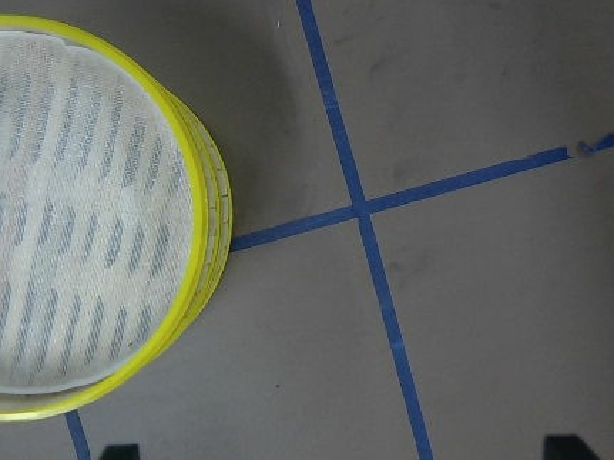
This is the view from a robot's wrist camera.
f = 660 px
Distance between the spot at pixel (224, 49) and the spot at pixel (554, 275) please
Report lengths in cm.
About 28.9 cm.
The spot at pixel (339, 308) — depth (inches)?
Around 19.0 in.
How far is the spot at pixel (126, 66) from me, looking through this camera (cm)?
Looks like 34.1 cm.
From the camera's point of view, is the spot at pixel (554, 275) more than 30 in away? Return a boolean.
false
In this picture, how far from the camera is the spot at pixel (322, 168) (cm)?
It's 47.4 cm away.
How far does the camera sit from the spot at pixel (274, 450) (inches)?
I'd estimate 19.4 in.
